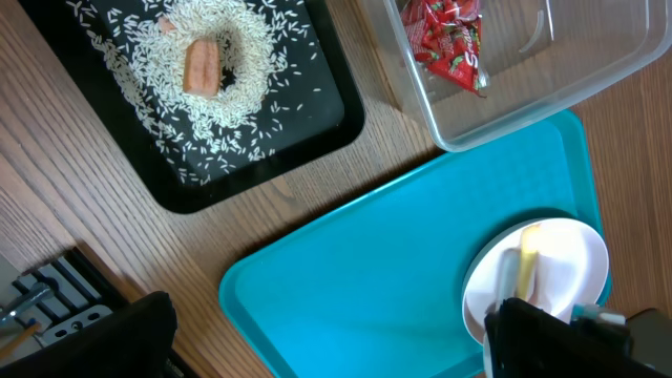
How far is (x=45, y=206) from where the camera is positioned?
0.990ft

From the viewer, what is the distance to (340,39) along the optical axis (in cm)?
29.3

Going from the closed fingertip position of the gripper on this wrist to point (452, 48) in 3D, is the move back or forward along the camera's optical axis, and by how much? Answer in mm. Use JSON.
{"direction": "forward", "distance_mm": 149}

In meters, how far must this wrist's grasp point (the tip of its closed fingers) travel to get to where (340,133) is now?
0.232

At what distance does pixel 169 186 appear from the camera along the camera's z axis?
30.3 cm

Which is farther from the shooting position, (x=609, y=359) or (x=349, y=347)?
(x=349, y=347)

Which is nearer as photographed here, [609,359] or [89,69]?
[609,359]

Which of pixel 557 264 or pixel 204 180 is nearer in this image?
pixel 204 180

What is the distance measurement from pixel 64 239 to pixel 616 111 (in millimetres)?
569

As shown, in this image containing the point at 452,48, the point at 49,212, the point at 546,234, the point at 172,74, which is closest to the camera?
the point at 452,48

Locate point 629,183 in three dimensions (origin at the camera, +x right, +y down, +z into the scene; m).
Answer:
(0.342, -0.008, 0.395)

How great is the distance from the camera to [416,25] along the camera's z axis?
249mm

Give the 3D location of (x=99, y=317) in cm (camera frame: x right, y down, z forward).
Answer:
(-22.5, 12.0, 31.8)

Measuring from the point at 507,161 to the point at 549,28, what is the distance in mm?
129

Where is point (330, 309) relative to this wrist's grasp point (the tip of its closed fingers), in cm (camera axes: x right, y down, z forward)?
(-0.7, 10.1, 29.1)

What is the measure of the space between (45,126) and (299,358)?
0.345 meters

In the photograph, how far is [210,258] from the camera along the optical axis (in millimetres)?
345

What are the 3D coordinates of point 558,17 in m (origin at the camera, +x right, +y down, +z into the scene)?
(0.203, -0.159, 0.311)

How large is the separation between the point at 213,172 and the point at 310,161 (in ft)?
0.298

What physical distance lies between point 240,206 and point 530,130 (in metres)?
0.303

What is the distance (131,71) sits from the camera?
272 mm

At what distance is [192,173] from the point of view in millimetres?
310

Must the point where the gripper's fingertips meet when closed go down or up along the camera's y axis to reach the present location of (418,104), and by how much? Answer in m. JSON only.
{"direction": "up", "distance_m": 0.095}

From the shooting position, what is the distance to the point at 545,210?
1.265 feet

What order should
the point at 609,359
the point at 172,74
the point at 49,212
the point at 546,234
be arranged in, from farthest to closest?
1. the point at 546,234
2. the point at 49,212
3. the point at 172,74
4. the point at 609,359

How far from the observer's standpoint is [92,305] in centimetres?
31.5

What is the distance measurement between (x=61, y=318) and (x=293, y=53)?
32.4 cm
